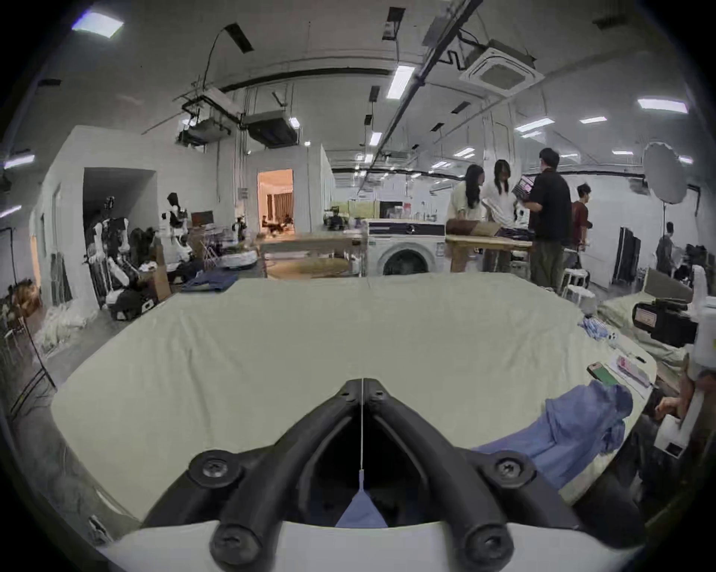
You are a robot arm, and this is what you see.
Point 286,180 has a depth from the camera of five hundred seventy-nine centimetres.
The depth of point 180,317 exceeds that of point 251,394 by twenty-six centimetres.
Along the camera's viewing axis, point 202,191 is four hundred twenty-two centimetres out.
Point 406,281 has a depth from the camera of one hundred five centimetres.
